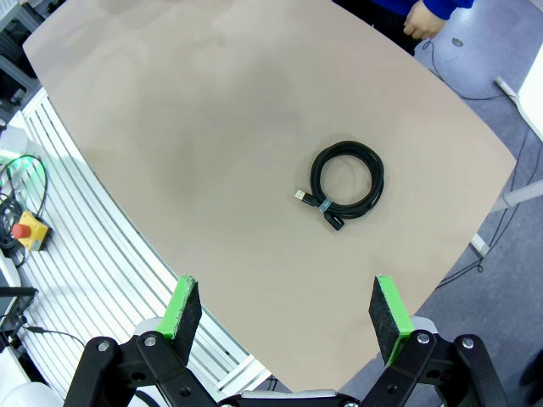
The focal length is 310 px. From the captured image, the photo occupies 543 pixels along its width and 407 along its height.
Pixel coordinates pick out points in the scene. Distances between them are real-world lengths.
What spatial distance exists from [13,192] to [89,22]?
20.32 inches

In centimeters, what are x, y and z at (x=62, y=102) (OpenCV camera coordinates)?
(-47.1, -24.6, 54.9)

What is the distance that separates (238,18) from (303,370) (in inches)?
26.60

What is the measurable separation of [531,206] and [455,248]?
4.980 feet

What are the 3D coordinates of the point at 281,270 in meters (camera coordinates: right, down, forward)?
(0.016, 0.090, 0.463)

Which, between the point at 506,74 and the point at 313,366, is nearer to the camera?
the point at 313,366

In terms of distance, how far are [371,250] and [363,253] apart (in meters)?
0.013

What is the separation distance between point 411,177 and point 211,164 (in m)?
0.334

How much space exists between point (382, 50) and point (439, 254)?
40.2cm

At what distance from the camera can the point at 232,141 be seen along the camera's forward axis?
0.504 meters

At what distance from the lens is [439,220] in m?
0.462

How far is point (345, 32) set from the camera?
0.535 metres

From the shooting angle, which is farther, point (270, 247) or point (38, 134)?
point (38, 134)

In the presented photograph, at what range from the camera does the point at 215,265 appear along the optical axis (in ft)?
1.539

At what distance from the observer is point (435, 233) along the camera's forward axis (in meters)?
0.459

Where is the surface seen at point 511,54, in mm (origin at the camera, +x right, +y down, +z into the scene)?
(1752, -1141, 1512)

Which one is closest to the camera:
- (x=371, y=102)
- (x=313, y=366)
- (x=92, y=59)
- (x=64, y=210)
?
(x=313, y=366)

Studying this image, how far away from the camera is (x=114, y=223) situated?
645 mm

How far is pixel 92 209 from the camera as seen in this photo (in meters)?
0.655

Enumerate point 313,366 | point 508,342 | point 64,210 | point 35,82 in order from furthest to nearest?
point 35,82, point 508,342, point 64,210, point 313,366

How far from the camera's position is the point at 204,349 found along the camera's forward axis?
1.923 feet

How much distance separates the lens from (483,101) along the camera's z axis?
57.60 inches

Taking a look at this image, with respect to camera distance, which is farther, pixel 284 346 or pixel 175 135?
pixel 175 135
